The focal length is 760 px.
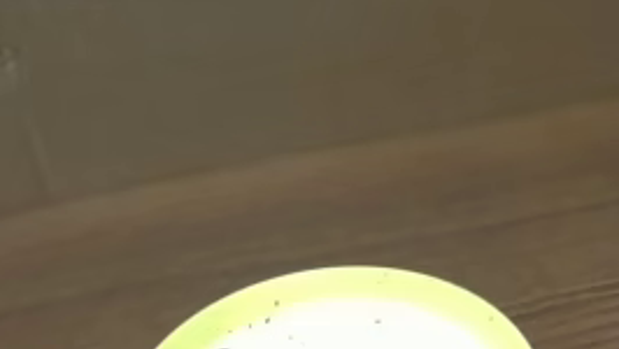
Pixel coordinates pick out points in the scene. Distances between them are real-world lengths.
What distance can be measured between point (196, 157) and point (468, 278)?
274 millimetres

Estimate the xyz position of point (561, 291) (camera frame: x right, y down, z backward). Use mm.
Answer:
(137, 64, -416)

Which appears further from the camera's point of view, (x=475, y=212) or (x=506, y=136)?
(x=506, y=136)

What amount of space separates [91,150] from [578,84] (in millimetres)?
408

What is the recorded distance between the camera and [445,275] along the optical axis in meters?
0.447

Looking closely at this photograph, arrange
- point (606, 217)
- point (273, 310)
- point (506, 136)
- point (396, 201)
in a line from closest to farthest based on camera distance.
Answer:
point (273, 310)
point (606, 217)
point (396, 201)
point (506, 136)

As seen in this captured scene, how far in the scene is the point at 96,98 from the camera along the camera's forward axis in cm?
59.9

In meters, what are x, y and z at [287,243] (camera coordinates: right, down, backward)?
(-0.015, 0.046, -0.509)

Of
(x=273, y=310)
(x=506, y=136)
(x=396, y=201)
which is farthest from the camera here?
(x=506, y=136)

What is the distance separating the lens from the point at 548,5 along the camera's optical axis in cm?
60.4

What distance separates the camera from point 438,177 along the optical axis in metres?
0.558

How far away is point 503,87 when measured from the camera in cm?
63.0

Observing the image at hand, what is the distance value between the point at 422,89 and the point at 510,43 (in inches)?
3.14

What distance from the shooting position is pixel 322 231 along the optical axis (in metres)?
0.514

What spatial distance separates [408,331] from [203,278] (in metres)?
0.156

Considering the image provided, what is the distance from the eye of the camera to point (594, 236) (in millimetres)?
457

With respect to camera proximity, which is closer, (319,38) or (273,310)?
(273,310)

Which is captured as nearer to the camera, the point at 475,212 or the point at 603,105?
the point at 475,212

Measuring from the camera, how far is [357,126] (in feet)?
2.070

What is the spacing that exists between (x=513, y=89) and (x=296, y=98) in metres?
0.180

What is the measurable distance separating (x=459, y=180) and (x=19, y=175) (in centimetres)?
35.5

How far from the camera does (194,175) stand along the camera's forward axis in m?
0.632

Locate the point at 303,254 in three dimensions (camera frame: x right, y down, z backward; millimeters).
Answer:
(-4, 52, -493)
